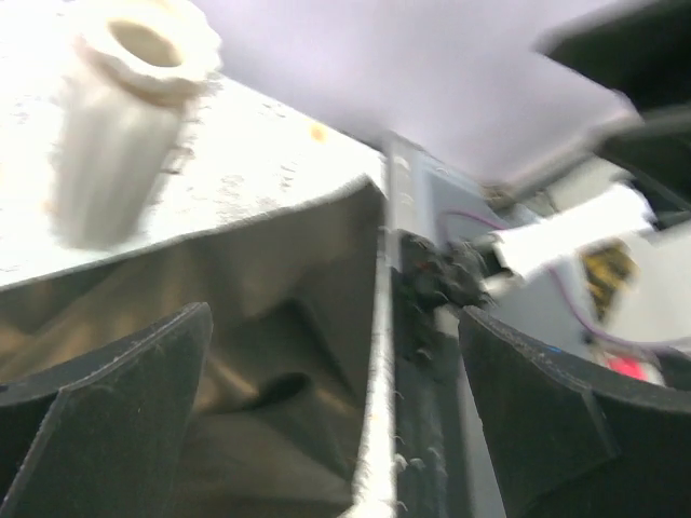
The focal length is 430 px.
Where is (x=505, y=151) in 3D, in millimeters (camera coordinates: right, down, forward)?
(308, -203, 769)

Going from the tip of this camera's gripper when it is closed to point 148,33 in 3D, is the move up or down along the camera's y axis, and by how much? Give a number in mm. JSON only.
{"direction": "up", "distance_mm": 161}

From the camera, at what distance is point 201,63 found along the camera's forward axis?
0.810 ft

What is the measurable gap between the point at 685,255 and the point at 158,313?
247.1 centimetres

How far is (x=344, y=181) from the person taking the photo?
0.63m

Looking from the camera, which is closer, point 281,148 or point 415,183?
point 281,148

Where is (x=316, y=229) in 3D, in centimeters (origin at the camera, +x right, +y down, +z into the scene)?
(-2.7, -4.5, 56.5)

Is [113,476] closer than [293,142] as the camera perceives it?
Yes

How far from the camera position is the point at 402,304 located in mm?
599

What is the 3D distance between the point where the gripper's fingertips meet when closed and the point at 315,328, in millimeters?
362

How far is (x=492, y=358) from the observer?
0.382 ft

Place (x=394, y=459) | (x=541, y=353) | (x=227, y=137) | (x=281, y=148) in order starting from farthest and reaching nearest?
1. (x=281, y=148)
2. (x=227, y=137)
3. (x=394, y=459)
4. (x=541, y=353)

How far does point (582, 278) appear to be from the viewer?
0.95 meters

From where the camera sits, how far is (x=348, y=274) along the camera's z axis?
56.1cm

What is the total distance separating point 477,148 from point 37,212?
0.67 m

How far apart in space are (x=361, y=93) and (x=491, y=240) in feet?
1.00

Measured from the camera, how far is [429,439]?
54.1cm

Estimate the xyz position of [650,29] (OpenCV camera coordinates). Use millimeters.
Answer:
(167, -125, 224)

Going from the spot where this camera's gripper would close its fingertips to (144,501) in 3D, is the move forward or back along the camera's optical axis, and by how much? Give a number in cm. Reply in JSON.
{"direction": "back", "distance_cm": 4.9}

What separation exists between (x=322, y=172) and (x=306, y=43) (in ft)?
0.56

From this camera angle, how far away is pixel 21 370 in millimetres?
335

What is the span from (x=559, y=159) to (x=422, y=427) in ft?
1.85

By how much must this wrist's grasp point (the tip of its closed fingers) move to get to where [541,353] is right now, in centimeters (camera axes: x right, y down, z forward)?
(4.9, 0.3, -5.2)

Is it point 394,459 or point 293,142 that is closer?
point 394,459

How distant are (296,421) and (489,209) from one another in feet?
1.92

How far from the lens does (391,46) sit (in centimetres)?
57.5

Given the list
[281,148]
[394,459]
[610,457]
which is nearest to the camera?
[610,457]
